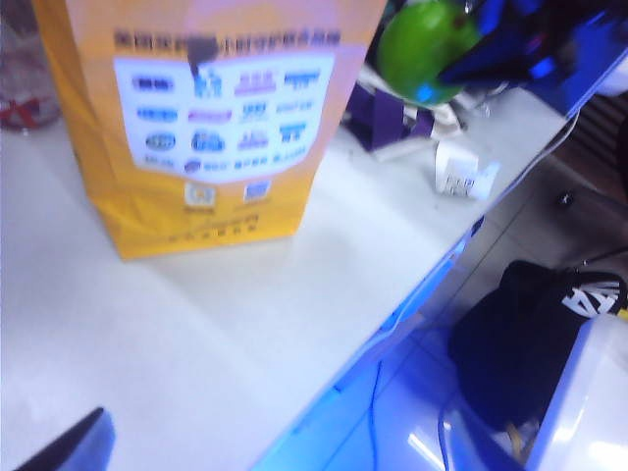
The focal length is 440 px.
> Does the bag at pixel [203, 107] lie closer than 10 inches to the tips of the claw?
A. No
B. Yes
B. Yes
